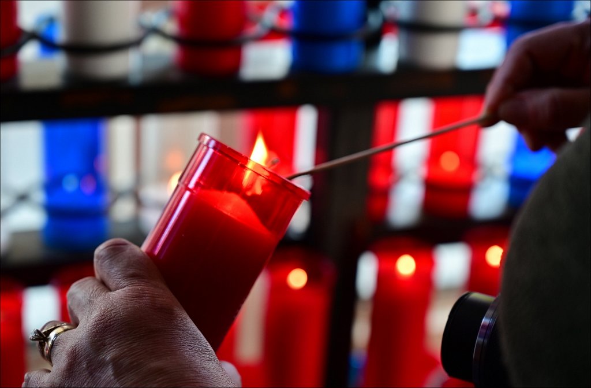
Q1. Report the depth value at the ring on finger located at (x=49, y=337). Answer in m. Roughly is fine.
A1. 0.68 m

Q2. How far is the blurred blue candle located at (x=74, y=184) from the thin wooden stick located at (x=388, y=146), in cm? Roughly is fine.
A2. 43 cm

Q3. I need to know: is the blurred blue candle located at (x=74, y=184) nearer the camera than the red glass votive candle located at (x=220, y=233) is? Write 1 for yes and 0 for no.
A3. 0

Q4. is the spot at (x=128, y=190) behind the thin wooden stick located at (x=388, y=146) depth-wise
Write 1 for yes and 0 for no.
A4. 1

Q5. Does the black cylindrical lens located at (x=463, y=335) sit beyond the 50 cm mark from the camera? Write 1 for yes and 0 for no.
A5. 1

